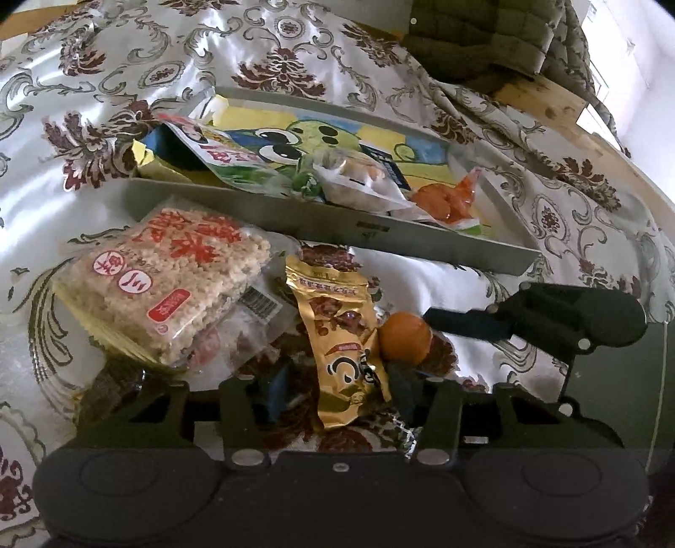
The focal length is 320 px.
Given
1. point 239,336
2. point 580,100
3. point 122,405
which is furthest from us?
point 580,100

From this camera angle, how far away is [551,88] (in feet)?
1.65

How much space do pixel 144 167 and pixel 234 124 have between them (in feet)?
0.61

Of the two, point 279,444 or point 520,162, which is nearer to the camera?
point 279,444

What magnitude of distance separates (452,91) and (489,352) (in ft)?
2.10

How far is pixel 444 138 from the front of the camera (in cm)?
53.2

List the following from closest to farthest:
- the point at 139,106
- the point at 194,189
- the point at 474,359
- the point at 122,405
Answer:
the point at 122,405, the point at 194,189, the point at 474,359, the point at 139,106

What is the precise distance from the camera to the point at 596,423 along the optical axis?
0.09 m

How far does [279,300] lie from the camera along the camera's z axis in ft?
0.54

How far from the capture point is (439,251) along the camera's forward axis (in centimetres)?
24.0

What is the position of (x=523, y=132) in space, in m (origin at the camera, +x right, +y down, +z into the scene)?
(0.348, -0.306, 0.476)

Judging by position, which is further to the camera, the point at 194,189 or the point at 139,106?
the point at 139,106

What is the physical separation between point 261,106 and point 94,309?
351 millimetres

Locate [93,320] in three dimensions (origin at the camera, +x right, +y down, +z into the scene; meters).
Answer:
(-0.095, 0.011, 0.093)

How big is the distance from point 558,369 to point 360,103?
0.50 metres

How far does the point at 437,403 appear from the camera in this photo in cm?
8.6

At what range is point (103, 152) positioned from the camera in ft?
0.55

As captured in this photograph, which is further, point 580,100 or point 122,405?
point 580,100

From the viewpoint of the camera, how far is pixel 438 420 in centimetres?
7.5

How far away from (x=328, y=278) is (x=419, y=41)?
85.1 cm

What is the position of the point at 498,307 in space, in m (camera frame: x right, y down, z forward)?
(0.094, 0.009, 0.173)

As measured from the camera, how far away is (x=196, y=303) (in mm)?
119

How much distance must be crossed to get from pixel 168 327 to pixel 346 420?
0.280ft
